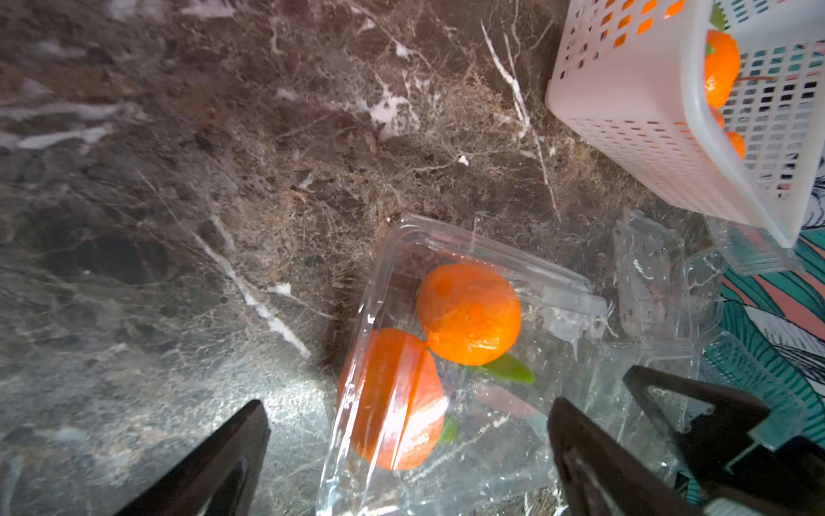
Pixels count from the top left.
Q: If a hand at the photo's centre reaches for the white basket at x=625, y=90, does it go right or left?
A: right
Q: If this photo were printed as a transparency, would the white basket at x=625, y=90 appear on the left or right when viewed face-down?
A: left
